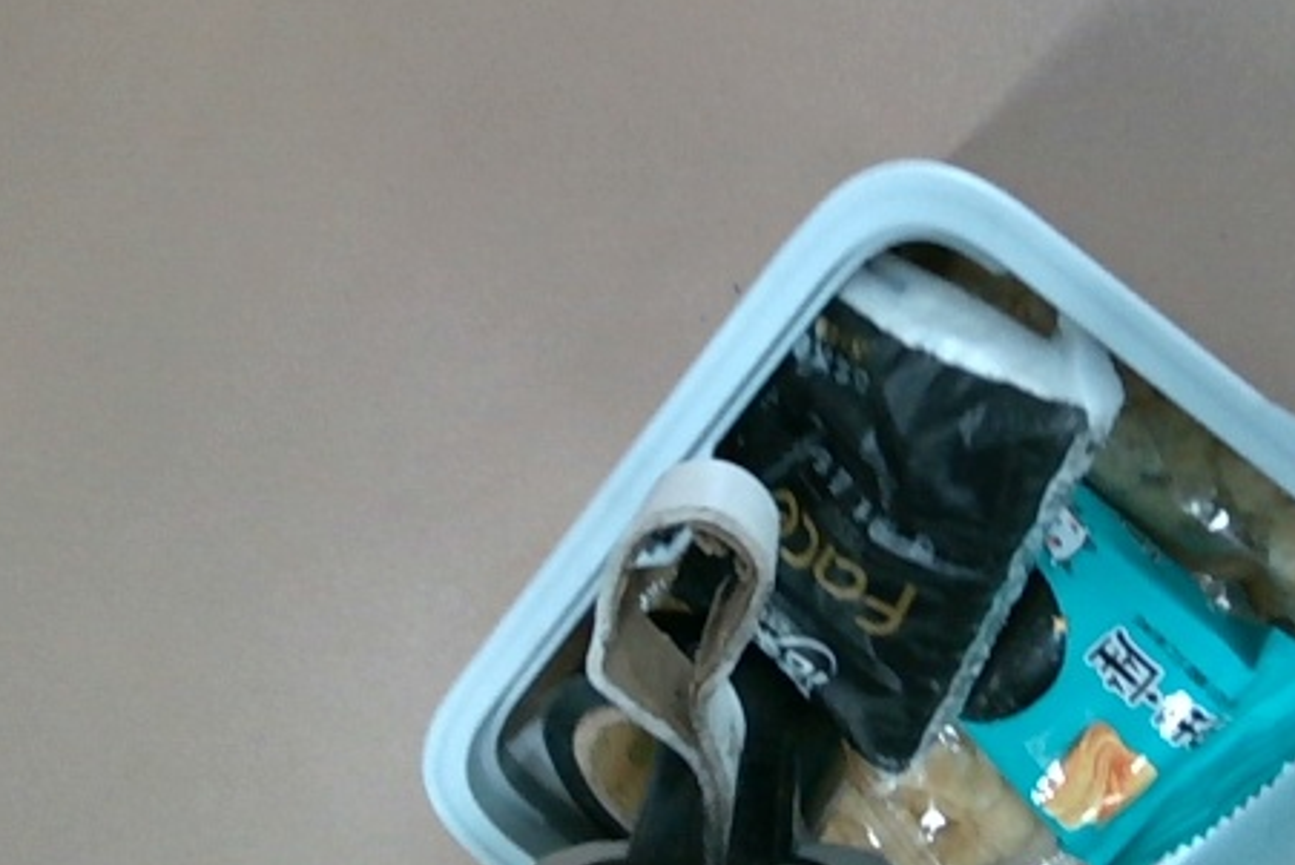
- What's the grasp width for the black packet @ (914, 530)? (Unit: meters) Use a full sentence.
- The black packet @ (914, 530) is approximately 0.052 m in width.
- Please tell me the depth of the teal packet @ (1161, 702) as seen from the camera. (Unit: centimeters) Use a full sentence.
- The teal packet @ (1161, 702) has a depth from the camera of 19.0 cm.
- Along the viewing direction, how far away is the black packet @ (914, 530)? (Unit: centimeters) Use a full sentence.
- The black packet @ (914, 530) lies at roughly 17.2 cm from the camera.
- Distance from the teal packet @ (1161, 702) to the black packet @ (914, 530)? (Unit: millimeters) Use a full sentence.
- The vector from the black packet @ (914, 530) to the teal packet @ (1161, 702) has a length of 58 mm.
